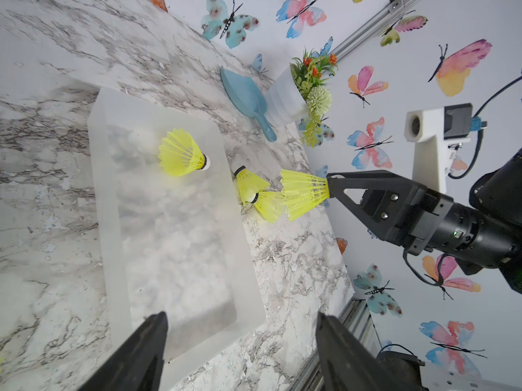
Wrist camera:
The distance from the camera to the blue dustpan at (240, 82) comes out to 0.568 metres.
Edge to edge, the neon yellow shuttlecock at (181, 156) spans 0.058 metres.
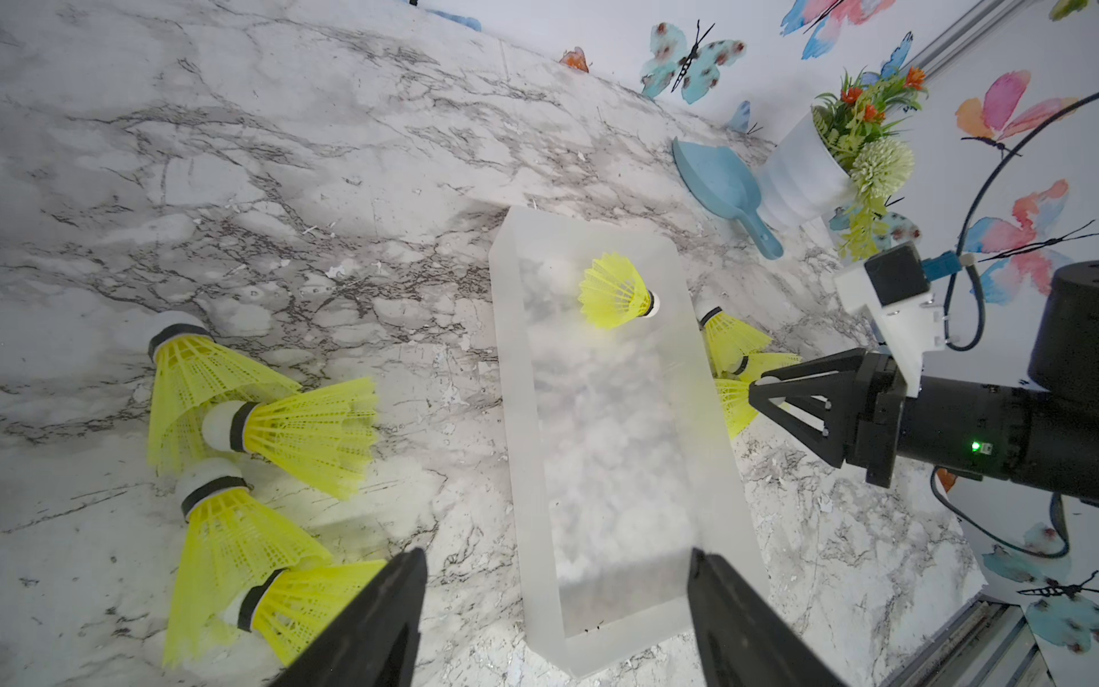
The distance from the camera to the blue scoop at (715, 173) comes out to 0.554 metres.
